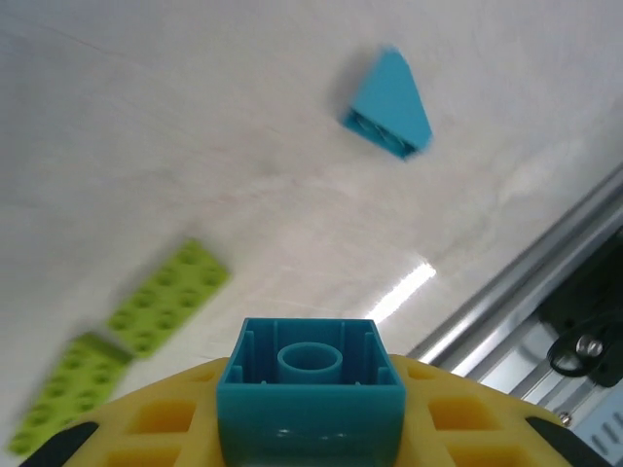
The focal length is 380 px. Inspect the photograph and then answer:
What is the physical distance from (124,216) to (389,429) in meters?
0.195

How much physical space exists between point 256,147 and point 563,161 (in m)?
0.203

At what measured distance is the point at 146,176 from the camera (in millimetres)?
218

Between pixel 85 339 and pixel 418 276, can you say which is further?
pixel 418 276

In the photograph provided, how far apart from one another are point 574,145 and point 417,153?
11.3 centimetres

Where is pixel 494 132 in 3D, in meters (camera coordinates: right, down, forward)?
(0.123, -0.066, 0.247)

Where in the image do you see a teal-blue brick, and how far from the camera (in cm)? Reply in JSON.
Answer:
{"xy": [310, 389], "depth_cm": 6.7}

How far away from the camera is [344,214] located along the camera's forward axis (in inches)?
9.18

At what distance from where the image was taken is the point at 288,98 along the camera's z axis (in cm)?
22.9

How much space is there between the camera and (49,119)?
8.30 inches

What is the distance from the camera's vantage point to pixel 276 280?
8.96 inches

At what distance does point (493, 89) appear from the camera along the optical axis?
24.7 cm

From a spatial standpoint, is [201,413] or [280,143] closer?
[201,413]

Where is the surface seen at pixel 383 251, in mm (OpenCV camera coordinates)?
(48, 10, 236)

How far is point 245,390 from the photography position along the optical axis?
0.220 ft

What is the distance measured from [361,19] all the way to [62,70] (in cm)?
17.7

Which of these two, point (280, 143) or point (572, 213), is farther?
point (572, 213)

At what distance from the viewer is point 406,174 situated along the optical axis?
23.8cm
